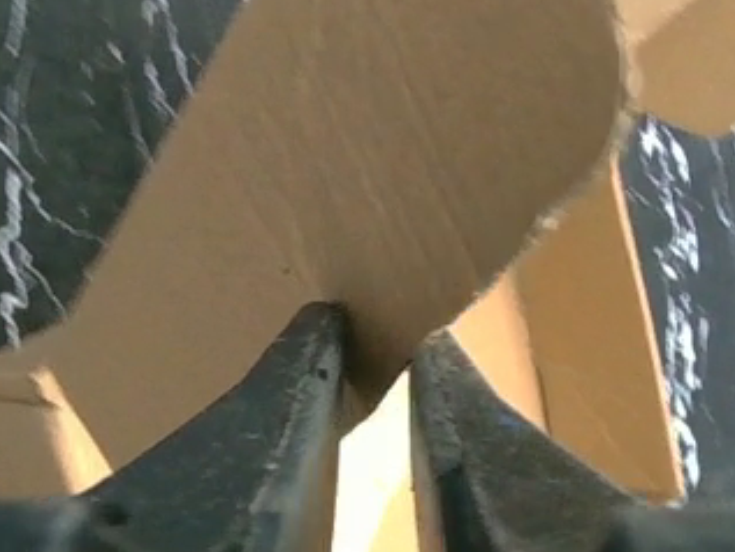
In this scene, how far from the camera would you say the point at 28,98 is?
0.952 ft

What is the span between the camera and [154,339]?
0.189 metres

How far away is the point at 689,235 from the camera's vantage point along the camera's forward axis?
601mm

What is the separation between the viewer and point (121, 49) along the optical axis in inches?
12.35

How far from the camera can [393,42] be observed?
12.7cm

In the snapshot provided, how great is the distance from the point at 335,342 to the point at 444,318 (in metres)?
0.015

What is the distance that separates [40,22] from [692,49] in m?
0.227

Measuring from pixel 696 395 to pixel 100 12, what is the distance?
1.414ft

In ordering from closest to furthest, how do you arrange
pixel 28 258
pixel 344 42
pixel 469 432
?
1. pixel 469 432
2. pixel 344 42
3. pixel 28 258

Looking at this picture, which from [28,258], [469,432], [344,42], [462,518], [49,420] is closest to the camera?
[462,518]

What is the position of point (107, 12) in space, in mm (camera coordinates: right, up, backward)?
(-81, 82, -310)

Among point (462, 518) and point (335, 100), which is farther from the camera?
point (335, 100)

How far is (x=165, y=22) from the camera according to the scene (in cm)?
32.6

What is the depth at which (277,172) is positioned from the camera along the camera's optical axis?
0.150 m

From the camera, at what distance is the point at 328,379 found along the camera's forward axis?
0.390 feet

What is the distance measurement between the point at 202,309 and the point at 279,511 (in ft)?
0.325

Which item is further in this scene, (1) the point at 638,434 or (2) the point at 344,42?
(1) the point at 638,434

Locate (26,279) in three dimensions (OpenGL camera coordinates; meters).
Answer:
(-0.098, -0.001, -0.290)

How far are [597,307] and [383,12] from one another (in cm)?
33.0

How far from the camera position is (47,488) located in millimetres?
247

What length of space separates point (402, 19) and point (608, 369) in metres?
0.345

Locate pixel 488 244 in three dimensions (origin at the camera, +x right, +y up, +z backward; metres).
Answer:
(0.014, 0.004, -0.120)

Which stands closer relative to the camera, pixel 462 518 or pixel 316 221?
pixel 462 518
